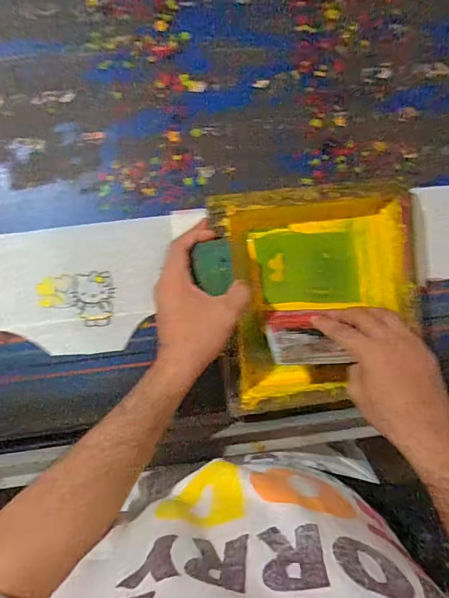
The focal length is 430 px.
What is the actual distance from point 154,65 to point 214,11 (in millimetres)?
100

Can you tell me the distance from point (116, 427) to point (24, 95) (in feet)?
1.316

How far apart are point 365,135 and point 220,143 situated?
0.603 ft

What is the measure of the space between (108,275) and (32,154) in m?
0.167

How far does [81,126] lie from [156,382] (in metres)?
0.320

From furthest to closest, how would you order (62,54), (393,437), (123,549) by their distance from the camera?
(62,54)
(393,437)
(123,549)

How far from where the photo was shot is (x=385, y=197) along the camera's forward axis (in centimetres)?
50.7

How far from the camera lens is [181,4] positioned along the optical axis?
519mm

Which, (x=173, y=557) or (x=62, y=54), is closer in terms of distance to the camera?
(x=173, y=557)

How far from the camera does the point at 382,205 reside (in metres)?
0.511

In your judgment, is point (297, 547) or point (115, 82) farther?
point (115, 82)

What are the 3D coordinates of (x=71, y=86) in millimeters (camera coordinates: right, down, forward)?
(-182, -253, 507)

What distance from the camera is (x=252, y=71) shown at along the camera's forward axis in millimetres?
521

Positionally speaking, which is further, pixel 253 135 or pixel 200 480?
pixel 253 135

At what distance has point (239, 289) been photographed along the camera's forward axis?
0.464m

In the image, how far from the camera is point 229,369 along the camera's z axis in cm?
48.9

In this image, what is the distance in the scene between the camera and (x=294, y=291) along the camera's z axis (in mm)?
533

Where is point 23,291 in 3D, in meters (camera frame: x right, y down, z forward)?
(-0.235, -0.009, 0.499)

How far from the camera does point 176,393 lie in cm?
41.6

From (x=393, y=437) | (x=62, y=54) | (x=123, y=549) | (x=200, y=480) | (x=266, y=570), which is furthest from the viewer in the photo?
(x=62, y=54)

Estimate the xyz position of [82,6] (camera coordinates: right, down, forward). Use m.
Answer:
(-0.169, -0.349, 0.508)

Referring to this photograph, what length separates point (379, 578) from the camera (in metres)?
0.291

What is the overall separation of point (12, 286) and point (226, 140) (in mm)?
311
